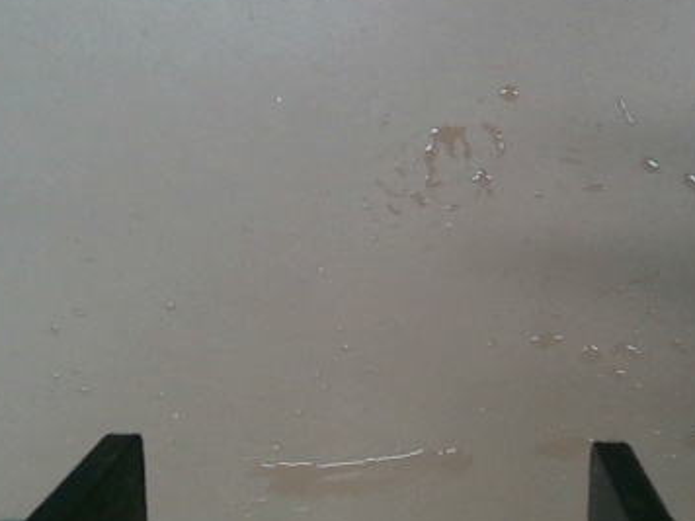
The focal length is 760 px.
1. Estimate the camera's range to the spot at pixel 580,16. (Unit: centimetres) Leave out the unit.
52.7
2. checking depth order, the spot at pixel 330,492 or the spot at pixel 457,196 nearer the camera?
spot at pixel 457,196
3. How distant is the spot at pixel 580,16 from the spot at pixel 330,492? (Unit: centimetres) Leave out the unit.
44.2
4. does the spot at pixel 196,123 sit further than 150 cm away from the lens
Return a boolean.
False
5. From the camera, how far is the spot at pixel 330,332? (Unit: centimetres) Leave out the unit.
62.8
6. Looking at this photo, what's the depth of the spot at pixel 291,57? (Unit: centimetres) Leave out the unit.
56.7
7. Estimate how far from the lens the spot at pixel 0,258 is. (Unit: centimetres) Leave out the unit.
65.1
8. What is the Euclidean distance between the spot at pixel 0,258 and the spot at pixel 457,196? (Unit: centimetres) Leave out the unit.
38.0
